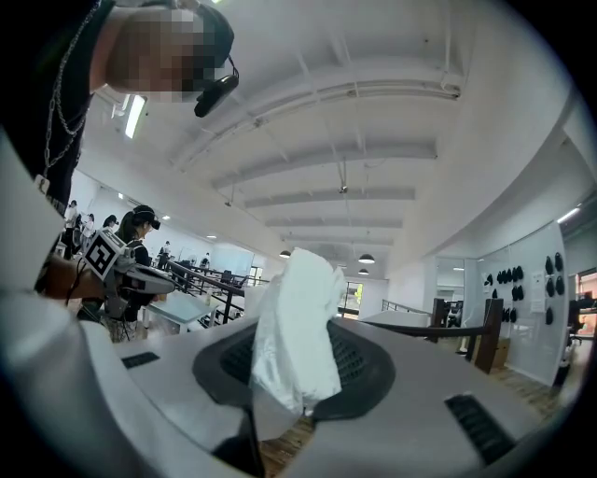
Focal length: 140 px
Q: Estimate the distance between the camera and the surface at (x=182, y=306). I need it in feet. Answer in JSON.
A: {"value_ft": 3.8}
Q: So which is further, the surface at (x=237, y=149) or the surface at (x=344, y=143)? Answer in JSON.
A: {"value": "surface at (x=237, y=149)"}
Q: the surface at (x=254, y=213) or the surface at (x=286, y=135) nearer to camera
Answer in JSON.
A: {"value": "surface at (x=286, y=135)"}
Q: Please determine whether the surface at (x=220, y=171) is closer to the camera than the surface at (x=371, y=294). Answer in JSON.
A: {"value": true}
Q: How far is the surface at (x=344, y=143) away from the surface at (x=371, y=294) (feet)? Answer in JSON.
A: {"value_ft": 21.9}
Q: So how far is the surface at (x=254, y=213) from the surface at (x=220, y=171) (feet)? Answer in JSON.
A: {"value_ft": 8.2}
